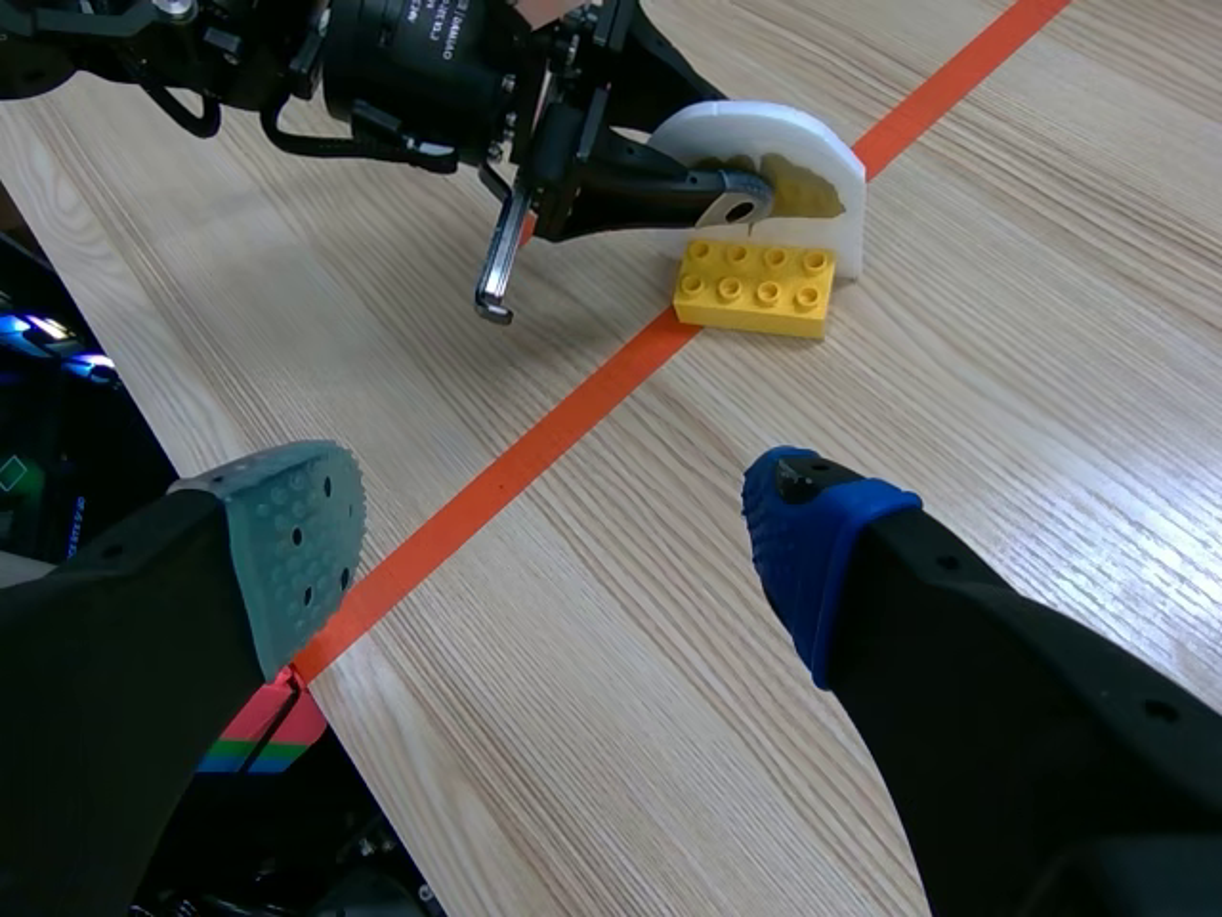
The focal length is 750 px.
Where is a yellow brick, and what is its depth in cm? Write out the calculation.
Location: (736, 285)
Endpoints: (679, 279), (829, 295)
Size in pixels = √((829 - 679)² + (295 - 279)²) = 151 px
Physical size ≈ 6.4 cm
Distance from the camera = focal length × physical size / size in pixels = 750 × 6.4 / 151 = 31.8 cm
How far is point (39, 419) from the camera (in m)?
0.430
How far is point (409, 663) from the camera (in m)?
0.310
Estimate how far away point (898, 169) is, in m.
0.344
